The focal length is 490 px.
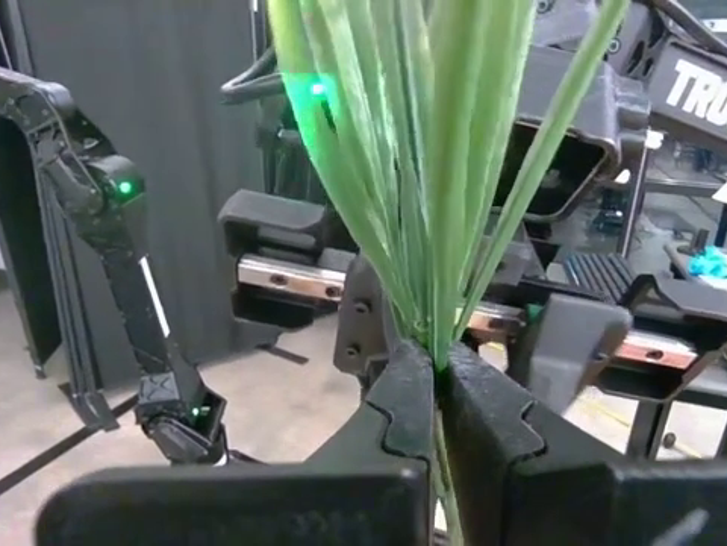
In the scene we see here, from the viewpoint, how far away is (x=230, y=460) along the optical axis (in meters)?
0.634

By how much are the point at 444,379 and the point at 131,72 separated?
2.082 m

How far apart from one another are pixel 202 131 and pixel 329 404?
1.263m

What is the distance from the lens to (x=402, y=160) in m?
0.105

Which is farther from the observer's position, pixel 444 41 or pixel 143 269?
pixel 143 269

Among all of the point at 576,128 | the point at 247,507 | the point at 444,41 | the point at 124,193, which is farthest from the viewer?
the point at 124,193

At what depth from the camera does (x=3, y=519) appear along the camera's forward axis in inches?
61.51

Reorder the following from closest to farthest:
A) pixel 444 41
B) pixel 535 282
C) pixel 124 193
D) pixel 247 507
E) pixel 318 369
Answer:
pixel 247 507 < pixel 444 41 < pixel 535 282 < pixel 124 193 < pixel 318 369

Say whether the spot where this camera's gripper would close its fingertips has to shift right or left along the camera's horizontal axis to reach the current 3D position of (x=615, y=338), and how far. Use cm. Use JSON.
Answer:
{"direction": "right", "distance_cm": 6.4}

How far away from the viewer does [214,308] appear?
2.307 meters

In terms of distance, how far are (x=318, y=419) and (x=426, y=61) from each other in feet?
6.759

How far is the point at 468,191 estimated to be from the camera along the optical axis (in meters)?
0.102

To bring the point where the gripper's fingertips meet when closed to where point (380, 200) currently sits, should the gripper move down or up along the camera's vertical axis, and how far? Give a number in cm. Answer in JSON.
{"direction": "up", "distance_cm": 3.4}

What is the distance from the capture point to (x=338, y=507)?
3.6 centimetres

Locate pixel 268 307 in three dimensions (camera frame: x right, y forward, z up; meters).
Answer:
(-0.037, 0.199, -0.014)

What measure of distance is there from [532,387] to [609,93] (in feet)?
0.305

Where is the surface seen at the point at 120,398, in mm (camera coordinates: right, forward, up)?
(-1035, 2159, -535)

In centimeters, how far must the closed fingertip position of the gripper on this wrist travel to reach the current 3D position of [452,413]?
2.5

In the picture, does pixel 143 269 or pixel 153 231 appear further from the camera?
pixel 153 231

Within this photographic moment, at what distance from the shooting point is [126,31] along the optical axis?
1.791m

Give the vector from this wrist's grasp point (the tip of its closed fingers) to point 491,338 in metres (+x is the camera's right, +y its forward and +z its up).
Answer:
(0.031, 0.076, -0.007)

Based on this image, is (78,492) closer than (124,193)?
Yes

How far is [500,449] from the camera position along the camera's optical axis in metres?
0.061

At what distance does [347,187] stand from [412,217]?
0.054ft

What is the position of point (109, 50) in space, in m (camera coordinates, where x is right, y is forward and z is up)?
(-0.889, 1.774, 0.781)

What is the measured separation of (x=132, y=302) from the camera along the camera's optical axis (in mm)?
540

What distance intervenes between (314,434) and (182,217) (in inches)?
41.00
